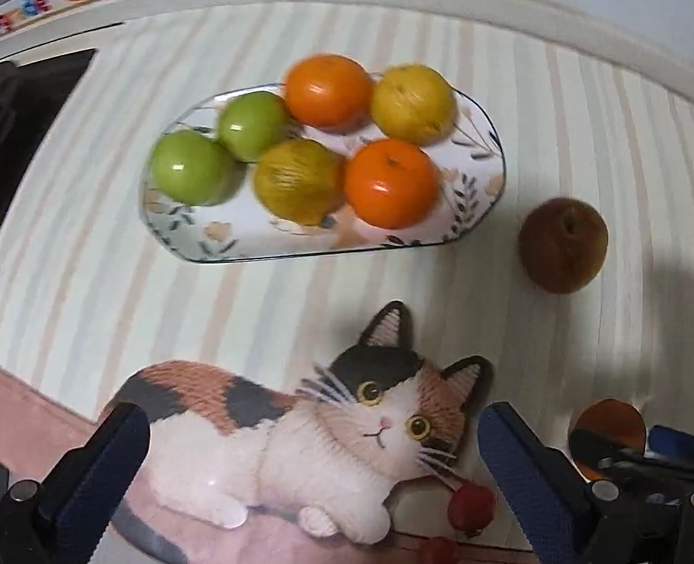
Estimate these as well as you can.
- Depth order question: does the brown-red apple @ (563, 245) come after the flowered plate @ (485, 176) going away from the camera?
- no
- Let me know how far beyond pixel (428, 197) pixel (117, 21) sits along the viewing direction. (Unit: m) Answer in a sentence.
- Relative to pixel (428, 197), pixel (117, 21) is further back by 0.159 meters.
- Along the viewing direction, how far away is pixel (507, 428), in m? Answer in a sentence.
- The distance between the lens and pixel (507, 428) is 0.093 meters.
